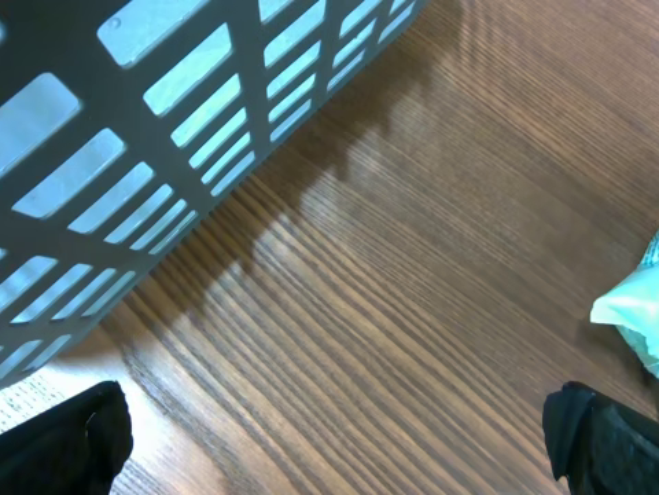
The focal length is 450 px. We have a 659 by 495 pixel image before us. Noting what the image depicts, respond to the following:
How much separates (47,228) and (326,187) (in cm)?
15.7

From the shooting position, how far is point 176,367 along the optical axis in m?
0.234

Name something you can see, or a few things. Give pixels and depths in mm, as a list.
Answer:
- grey lattice basket (110, 164): 115 mm

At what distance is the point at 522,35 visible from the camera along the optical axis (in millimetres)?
273

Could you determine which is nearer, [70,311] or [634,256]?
[70,311]

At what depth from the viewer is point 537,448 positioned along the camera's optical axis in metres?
0.226

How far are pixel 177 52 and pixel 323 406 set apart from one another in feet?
0.598

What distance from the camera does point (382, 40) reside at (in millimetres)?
219

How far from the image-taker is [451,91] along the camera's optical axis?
0.869ft

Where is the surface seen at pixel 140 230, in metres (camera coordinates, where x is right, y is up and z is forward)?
(-0.068, 0.006, 0.164)

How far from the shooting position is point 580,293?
9.49 inches

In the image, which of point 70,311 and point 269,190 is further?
point 269,190

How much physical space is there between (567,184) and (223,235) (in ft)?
0.654

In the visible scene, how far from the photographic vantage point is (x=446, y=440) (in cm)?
22.7

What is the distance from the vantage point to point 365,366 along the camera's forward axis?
23.4cm

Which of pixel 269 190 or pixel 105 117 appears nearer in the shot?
pixel 105 117

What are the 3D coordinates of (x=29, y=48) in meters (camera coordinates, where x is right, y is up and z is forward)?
(-0.049, 0.032, 0.074)

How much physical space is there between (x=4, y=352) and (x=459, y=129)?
0.240 meters
